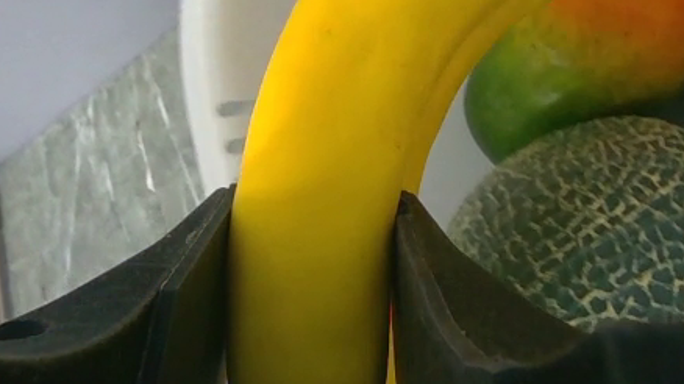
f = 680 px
### A box must be placed so both the melon and the banana are to its left in the image. Which one should it sit just beside, the banana or the melon?
the melon

### If I put my fingers on the left side of the banana, from the camera's view, are they between the banana and the melon?
no

### A horizontal line sweeps down the photo from the top edge. Which of the melon or the banana does it touch first?
the banana

